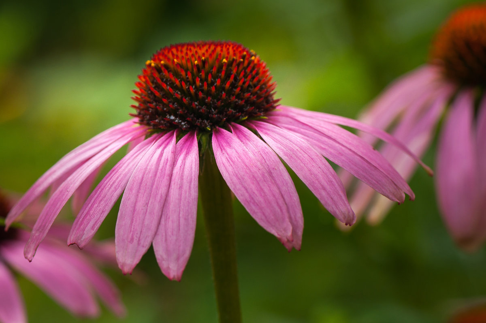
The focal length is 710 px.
the pink petal @ (459,172) camera depth = 0.19m
the red spiky floret @ (203,86) distance from viewpoint = 0.16m
viewer distance to the pink flower in foreground @ (216,126) = 0.16m
the surface at (460,144) depth estimate = 0.19m
less depth (the surface at (266,146) vs the surface at (149,83)) = the surface at (266,146)
camera depth of the surface at (152,80) = 0.17m
3D distance between the surface at (149,83) and the pink flower in foreground @ (216,126) = 0.02m
